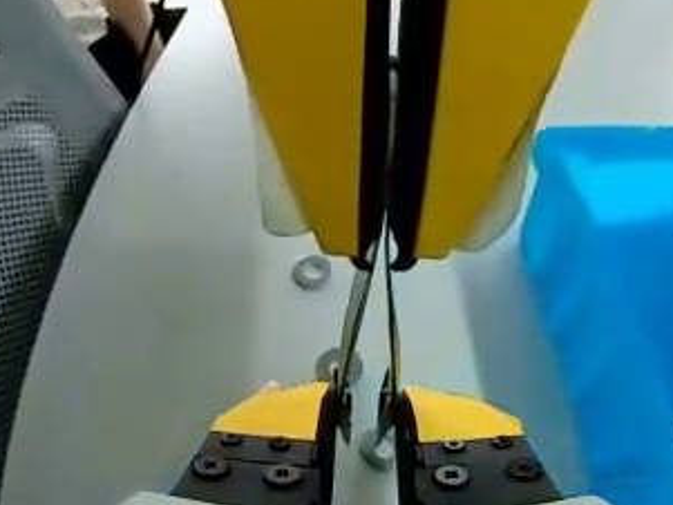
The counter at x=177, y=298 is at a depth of 0.179 m.
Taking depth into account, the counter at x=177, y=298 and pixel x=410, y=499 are 0.130 m apart.
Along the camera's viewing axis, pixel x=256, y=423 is 0.091 m out.
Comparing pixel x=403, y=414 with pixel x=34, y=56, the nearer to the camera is pixel x=403, y=414.
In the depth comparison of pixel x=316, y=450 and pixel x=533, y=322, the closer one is pixel x=316, y=450.
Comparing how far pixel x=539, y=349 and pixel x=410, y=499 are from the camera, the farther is pixel x=539, y=349.
